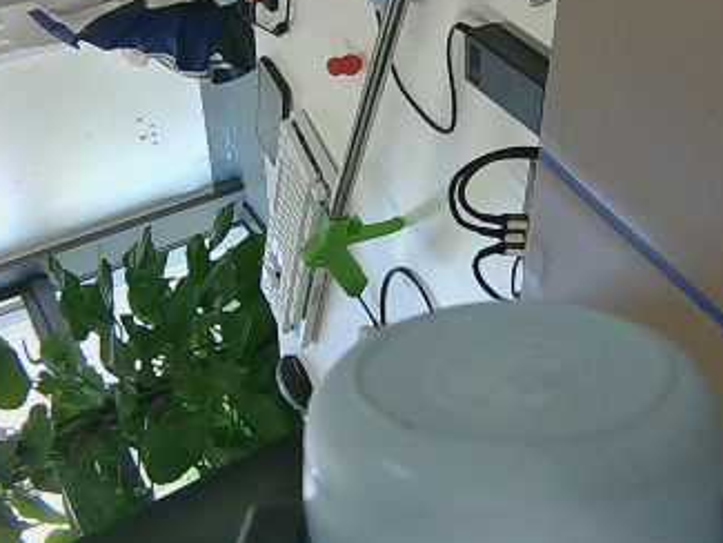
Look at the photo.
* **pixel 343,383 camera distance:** 5.6 inches.
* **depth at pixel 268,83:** 52.0 inches.
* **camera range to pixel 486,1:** 31.7 inches.
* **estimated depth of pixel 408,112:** 39.5 inches.
